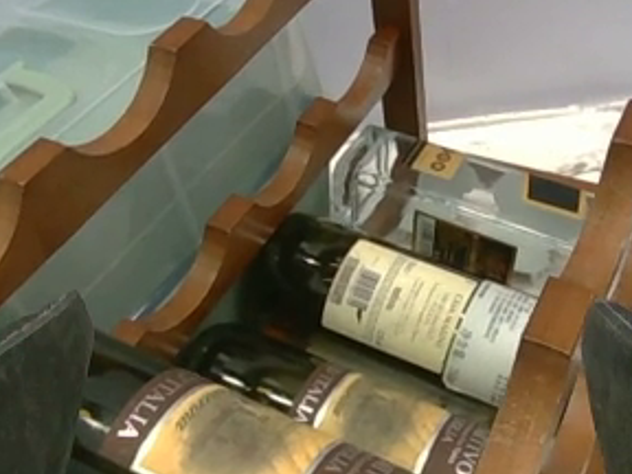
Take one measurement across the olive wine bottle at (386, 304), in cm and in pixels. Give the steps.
True size ≈ 5.9 cm
Endpoints: (371, 347), (406, 252)
Size in the image = √((406 − 371)² + (347 − 252)²) = 101 px
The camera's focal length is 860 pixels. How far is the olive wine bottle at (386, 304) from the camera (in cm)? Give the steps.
Distance = focal length × true size / size in the image = 860 × 5.9 / 101 = 50.2 cm
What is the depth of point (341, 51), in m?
0.693
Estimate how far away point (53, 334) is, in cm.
13.2
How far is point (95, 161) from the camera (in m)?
0.359
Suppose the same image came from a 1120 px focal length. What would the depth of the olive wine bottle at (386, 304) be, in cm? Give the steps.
Distance = focal length × true size / size in the image = 1120 × 5.9 / 101 = 65.4 cm
